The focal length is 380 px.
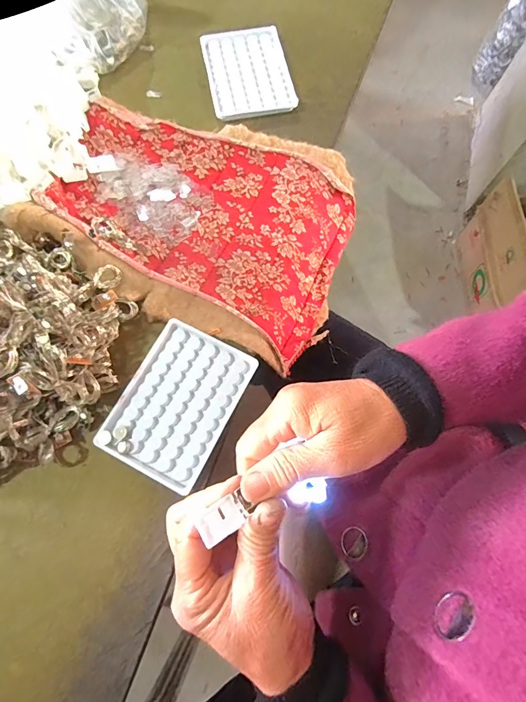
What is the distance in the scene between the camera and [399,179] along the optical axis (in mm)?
1308

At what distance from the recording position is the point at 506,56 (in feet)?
4.256

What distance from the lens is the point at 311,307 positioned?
1.280 ft

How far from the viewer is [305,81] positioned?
0.461 m

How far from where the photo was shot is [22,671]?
27.5cm

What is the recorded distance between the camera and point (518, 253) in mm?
889

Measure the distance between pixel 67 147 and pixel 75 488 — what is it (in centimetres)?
33.6

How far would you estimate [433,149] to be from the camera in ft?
4.234

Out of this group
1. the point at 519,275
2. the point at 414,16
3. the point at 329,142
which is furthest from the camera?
the point at 414,16

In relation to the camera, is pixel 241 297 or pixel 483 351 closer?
pixel 483 351

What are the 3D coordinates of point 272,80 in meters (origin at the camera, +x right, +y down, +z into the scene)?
(0.011, -0.322, 0.451)

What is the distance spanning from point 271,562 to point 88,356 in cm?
21.6

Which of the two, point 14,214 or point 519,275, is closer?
point 14,214

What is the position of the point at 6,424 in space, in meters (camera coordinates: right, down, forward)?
(-0.205, 0.058, 0.302)

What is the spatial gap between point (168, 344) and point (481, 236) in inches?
40.53

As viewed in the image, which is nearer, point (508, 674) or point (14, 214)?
point (508, 674)

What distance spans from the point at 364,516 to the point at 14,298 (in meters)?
0.373

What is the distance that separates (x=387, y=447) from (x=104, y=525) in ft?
0.759

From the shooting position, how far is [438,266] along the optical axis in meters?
1.175

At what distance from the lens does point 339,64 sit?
0.471 metres

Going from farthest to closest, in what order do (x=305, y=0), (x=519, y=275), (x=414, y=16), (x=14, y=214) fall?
(x=414, y=16), (x=519, y=275), (x=305, y=0), (x=14, y=214)

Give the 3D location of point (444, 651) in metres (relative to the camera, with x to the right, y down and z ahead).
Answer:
(0.104, 0.171, 0.215)

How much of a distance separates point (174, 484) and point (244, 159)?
0.334 m
